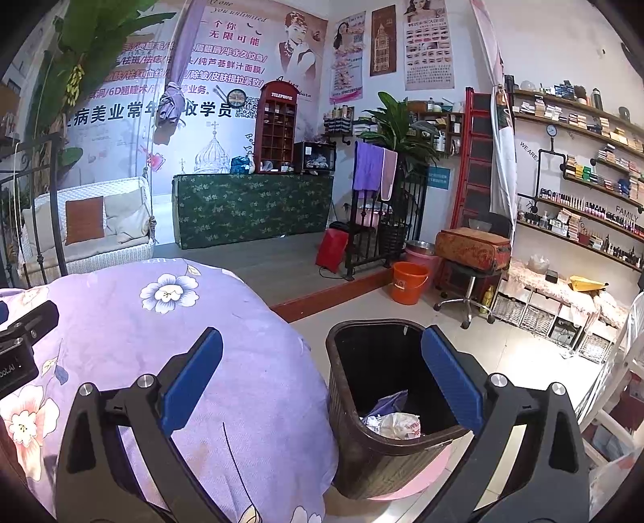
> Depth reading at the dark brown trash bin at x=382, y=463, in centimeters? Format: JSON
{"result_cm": 24}
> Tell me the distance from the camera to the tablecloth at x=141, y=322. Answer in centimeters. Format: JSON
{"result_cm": 34}
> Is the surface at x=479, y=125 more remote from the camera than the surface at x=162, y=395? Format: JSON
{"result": true}
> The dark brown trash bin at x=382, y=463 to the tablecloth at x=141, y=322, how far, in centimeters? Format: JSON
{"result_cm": 44}
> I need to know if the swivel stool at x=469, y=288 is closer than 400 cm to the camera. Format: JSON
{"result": true}
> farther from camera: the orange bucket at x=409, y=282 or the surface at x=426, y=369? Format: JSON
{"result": "orange bucket at x=409, y=282"}
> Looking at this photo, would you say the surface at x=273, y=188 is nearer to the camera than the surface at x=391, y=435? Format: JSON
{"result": false}
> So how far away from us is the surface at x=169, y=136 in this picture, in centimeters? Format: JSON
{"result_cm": 200}
